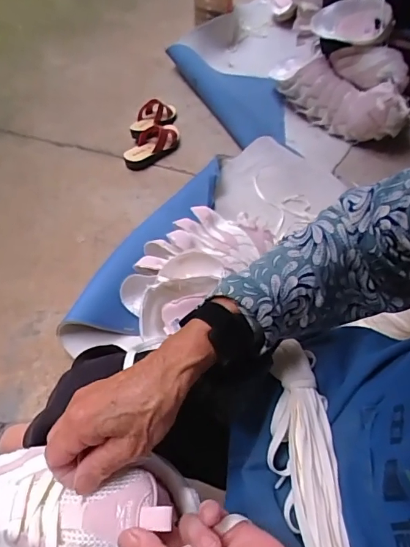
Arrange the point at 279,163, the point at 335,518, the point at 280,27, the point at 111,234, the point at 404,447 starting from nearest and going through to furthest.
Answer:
1. the point at 404,447
2. the point at 335,518
3. the point at 111,234
4. the point at 279,163
5. the point at 280,27

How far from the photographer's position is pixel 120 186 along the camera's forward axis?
1308 millimetres

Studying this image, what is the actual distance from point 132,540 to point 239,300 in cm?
18.3

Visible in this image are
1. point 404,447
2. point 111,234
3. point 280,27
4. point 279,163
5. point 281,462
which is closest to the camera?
point 404,447

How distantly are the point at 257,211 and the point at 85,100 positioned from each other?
0.878 meters

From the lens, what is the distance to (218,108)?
162.7cm

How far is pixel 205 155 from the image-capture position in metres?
1.447

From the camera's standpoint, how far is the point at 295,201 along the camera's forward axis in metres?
1.247

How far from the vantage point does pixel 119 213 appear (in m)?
1.230

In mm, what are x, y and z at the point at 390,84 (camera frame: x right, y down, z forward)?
(566, -578, 1364)

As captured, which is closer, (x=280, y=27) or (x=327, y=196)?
(x=327, y=196)

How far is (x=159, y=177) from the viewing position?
4.455 ft

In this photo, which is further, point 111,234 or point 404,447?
point 111,234

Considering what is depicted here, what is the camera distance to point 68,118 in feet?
5.255

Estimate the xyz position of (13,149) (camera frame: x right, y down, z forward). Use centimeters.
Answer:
(-62.1, -40.3, 145.5)

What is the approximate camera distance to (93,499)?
1.126 feet

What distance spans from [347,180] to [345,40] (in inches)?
18.10

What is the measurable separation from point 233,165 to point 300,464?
3.437 ft

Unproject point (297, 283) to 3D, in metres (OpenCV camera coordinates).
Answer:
(0.077, 0.009, 0.376)

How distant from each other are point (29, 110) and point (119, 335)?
1078mm

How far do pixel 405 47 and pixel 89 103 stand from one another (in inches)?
42.22

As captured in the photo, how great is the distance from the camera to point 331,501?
376 millimetres

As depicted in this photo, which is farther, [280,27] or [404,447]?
[280,27]
